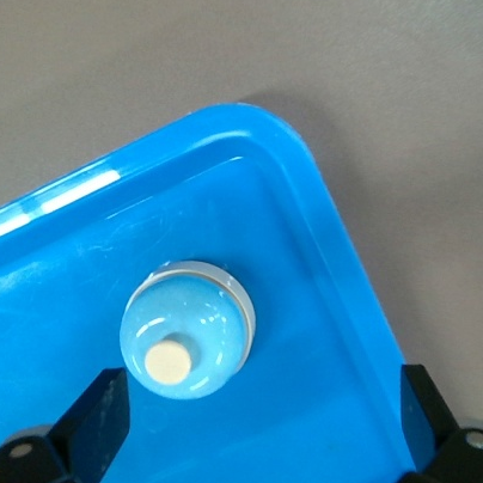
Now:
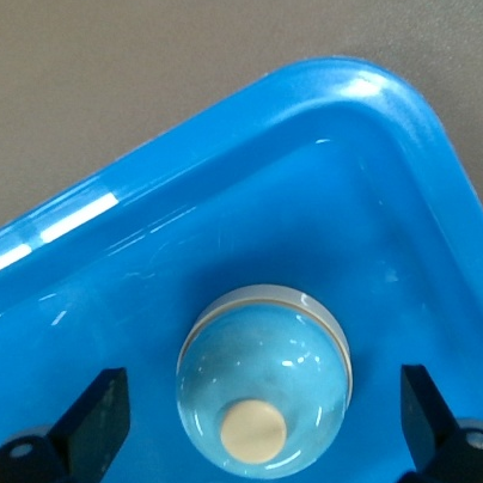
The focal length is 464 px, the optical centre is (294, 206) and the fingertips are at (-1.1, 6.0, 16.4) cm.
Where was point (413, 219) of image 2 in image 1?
[297, 226]
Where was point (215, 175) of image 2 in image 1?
[157, 179]
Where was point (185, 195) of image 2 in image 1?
[136, 192]
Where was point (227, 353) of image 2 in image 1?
[156, 308]
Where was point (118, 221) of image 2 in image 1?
[91, 205]
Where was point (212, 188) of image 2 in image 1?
[156, 187]
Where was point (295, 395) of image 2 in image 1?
[201, 340]
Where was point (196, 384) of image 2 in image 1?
[134, 329]
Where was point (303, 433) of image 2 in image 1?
[205, 367]
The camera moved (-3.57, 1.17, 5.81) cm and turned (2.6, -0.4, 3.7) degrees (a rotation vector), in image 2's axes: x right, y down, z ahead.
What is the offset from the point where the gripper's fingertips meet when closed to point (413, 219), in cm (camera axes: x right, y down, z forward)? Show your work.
In image 1: (297, 226)
Lens distortion: small
Without the rotation = (297, 226) rotated by (-2.6, 0.4, -3.7) degrees = (302, 247)
Parallax in x = 302 - 413 = -111 px
Pixels from centre = 302 - 294 = 8 px
Depth = (focal length * move right - pixels from centre * move ahead) / parallax = (464 * (-3.57) - 8 * 5.81) / (-111) = (-1656.48 - 46.48) / (-111) = -1702.96 / (-111) = 15.3 cm
Right of the camera = (x - centre x) * depth / focal length = (413 - 294) * 15.3 / 464 = 3.9 cm
Down from the camera = (y - centre y) * depth / focal length = (219 - 206) * 15.3 / 464 = 0.4 cm
Offset = (right, down, depth) - fingertips = (3.9, 0.4, 15.3) - (-1.1, 6.0, 16.4) = (5.0, -5.6, -1.1) cm
Is that point where the fingertips would close? no
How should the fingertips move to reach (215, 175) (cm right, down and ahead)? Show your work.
In image 1: (157, 179)
Lens distortion: small
Without the rotation = (157, 179) rotated by (-2.6, 0.4, -3.7) degrees = (160, 209)
Parallax in x = 160 - 215 = -55 px
Pixels from centre = 160 - 294 = -134 px
Depth = (focal length * move right - pixels from centre * move ahead) / parallax = (464 * (-3.57) - (-134) * 5.81) / (-55) = (-1656.48 - (-778.54)) / (-55) = -877.94 / (-55) = 16.0 cm
Right of the camera = (x - centre x) * depth / focal length = (215 - 294) * 16.0 / 464 = -2.7 cm
Down from the camera = (y - centre y) * depth / focal length = (175 - 206) * 16.0 / 464 = -1.1 cm
Offset = (right, down, depth) - fingertips = (-2.7, -1.1, 16.0) - (-1.1, 6.0, 16.4) = (-1.6, -7.1, -0.4) cm
Is that point where the fingertips would close? no
